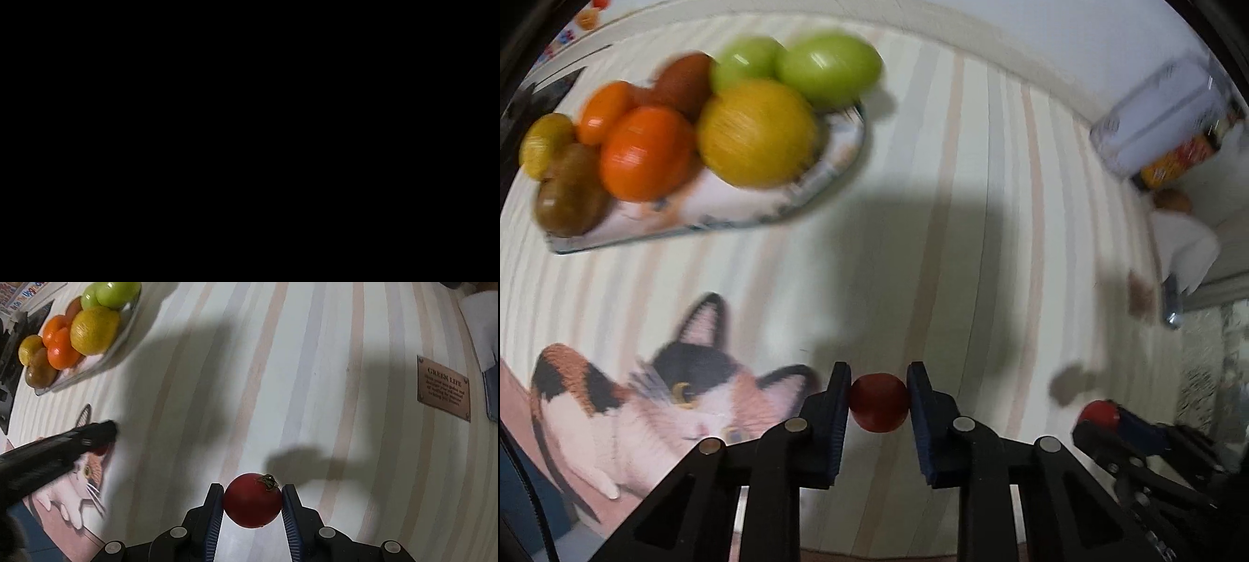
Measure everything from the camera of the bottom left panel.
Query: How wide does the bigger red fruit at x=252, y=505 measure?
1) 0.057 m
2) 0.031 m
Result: 2
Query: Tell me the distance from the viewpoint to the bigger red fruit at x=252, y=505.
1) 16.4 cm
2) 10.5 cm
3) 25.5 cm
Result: 2
